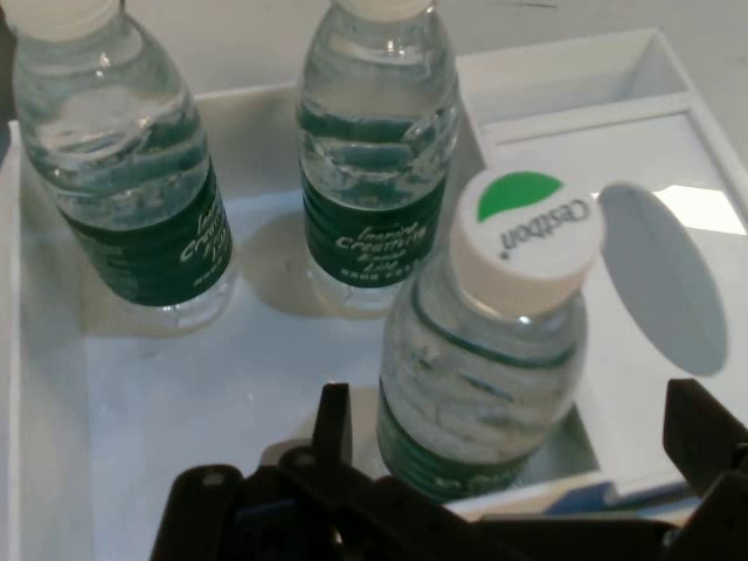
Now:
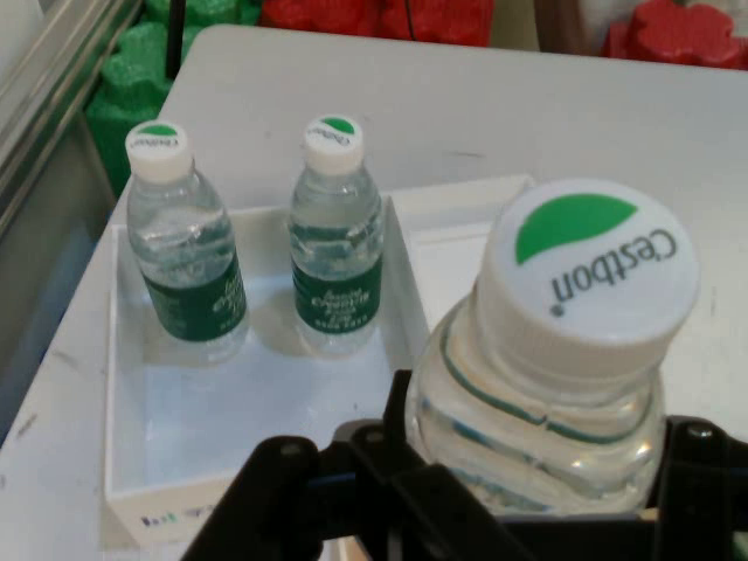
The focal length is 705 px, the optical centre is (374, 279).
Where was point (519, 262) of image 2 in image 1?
moved
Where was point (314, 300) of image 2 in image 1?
[342, 241]
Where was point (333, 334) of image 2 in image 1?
[368, 288]
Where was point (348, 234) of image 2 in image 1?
[406, 133]
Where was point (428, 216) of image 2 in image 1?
[500, 101]
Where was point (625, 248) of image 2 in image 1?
moved
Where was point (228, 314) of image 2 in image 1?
[205, 264]
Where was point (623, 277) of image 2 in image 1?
moved
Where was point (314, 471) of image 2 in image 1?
on the gripper
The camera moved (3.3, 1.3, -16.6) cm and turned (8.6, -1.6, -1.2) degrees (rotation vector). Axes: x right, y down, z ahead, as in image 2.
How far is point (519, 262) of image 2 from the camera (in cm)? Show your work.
Same point in image 1: it moved, so can't triangulate
Estimated depth ≈ 11.9 cm
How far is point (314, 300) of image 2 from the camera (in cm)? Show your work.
Same point in image 1: (342, 241)
Lens distortion: small
Without the rotation = (342, 241) rotated by (-8.6, 1.6, 1.2) degrees = (361, 347)
Disparity in x = 361 − 314 = 47 px
Pixels from centre = 361 − 374 = -13 px
Depth = (focal length × move right − pixels from centre × move ahead) / disparity = (705 × 3.3 − (-13) × (-16.6)) / 47 = (2326.5 − 215.8) / 47 = 2110.7 / 47 = 44.9 cm
